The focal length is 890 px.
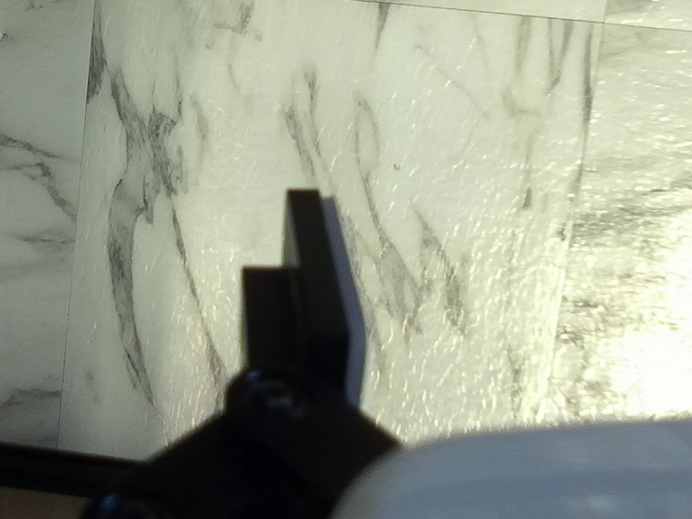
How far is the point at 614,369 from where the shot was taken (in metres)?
0.588

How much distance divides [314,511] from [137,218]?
484 millimetres

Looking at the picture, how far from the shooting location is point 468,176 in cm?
56.5

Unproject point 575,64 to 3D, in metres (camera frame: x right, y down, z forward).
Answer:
(0.135, -0.117, 0.558)

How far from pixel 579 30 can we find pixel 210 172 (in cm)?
23.8

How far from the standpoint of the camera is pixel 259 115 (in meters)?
0.552

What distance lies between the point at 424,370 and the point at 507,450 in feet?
1.663

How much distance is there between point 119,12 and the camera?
537 mm

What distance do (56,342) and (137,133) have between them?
14.7 cm

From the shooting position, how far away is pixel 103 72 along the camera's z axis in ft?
1.778

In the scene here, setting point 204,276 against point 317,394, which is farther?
point 204,276

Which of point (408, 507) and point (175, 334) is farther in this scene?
point (175, 334)

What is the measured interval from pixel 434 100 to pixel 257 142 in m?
0.111

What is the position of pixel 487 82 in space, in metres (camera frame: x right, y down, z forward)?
(0.084, -0.108, 0.557)

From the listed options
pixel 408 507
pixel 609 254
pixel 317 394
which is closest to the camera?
pixel 408 507

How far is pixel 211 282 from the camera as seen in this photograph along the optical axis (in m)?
0.565

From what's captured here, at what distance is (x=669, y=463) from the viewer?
7.8 cm

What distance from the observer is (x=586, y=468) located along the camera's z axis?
0.077 m

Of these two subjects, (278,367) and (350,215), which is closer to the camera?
(278,367)

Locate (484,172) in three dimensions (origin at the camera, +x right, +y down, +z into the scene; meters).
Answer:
(0.083, -0.054, 0.565)

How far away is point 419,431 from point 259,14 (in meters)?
0.282

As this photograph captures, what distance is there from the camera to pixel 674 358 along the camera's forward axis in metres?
0.589

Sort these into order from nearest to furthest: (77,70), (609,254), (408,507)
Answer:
(408,507) → (77,70) → (609,254)
